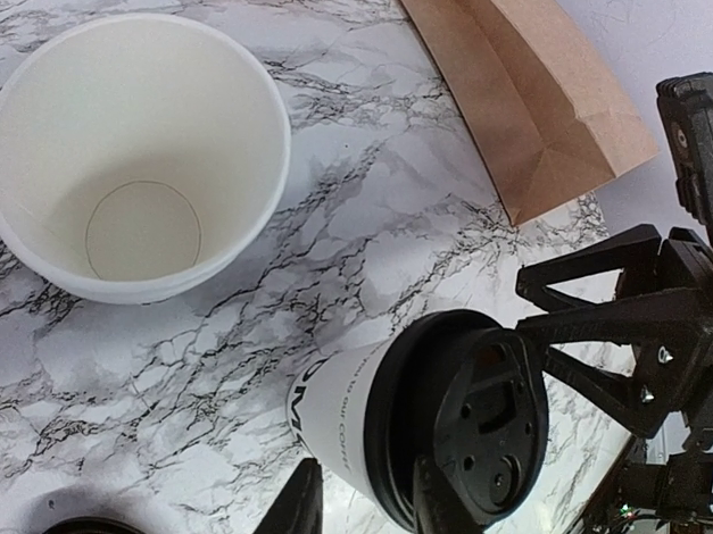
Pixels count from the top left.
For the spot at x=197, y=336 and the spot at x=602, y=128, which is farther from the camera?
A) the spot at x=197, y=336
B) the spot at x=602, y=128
B
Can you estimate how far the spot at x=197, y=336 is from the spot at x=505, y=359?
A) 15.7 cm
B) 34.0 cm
A
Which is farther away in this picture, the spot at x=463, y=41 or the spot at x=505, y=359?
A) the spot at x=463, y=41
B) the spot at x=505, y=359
A
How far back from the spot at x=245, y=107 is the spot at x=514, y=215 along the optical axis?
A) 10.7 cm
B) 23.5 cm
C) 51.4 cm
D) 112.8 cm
B
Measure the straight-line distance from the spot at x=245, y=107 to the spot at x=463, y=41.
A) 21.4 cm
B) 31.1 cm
B
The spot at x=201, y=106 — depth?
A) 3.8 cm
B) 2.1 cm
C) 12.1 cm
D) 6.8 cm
C
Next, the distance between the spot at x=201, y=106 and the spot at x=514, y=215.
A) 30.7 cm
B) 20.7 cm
A
